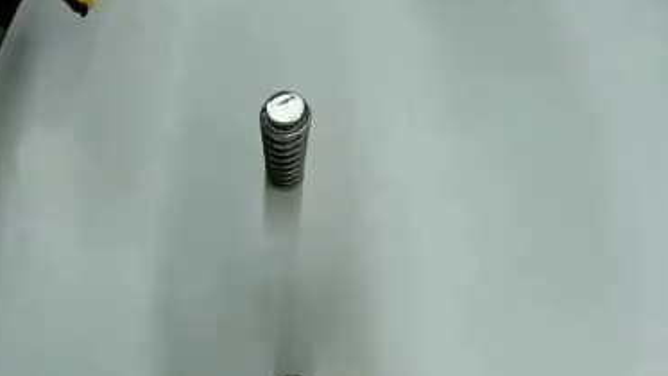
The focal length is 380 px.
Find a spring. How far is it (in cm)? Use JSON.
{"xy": [283, 119], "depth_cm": 10.5}
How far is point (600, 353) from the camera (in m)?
0.15
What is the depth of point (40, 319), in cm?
14.7
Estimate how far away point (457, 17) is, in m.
0.18
